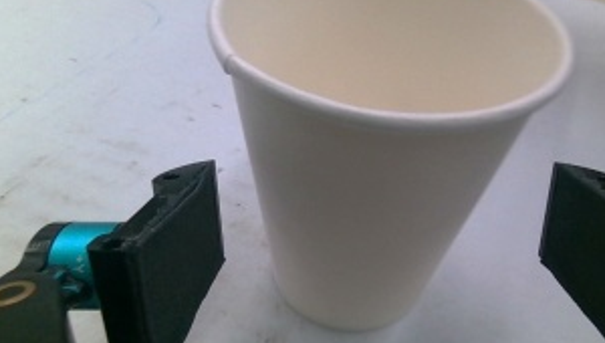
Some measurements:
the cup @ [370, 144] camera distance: 0.07 meters
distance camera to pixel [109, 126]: 0.21 meters
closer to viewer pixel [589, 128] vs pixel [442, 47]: Pixel [442, 47]
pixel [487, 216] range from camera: 0.17 meters
